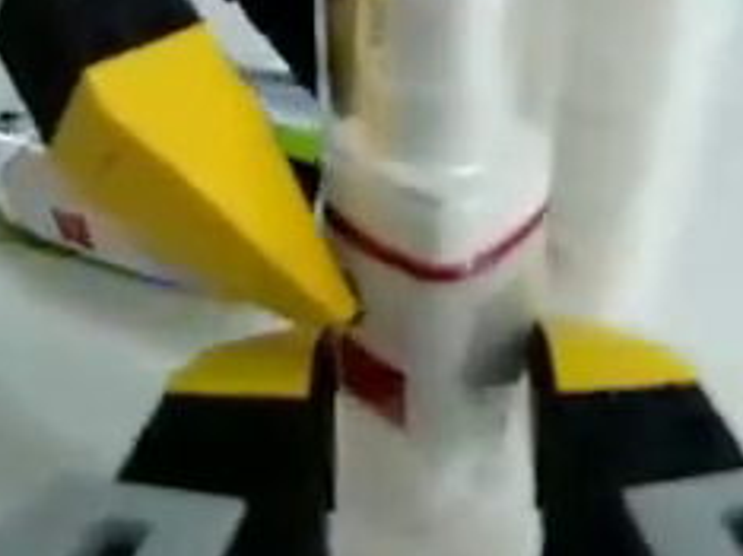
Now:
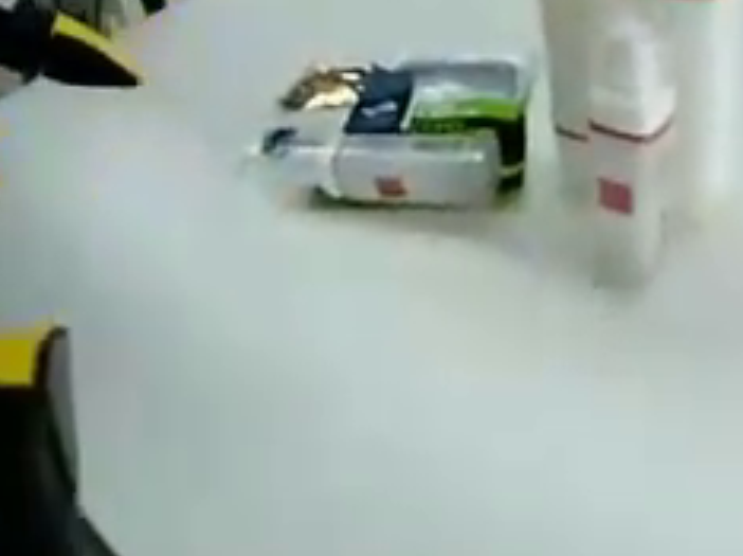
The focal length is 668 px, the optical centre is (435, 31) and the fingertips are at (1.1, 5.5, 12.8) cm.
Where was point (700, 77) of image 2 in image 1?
[624, 97]
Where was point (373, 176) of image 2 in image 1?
[49, 203]
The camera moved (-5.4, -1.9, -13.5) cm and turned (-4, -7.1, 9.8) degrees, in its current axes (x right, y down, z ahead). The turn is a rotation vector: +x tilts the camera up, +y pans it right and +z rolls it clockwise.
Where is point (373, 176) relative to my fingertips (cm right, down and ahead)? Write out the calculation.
Match in image 1: (49, 203)
Lens distortion: too large to triangulate
Estimated depth ≈ 33.2 cm
Right of the camera ≈ -3.1 cm
Down from the camera ≈ 7.4 cm
Offset = (right, down, depth) − fingertips = (-3.1, 7.4, 33.2) − (1.1, 5.5, 12.8) = (-4.2, 1.9, 20.4) cm
Is that point where the fingertips would close? no
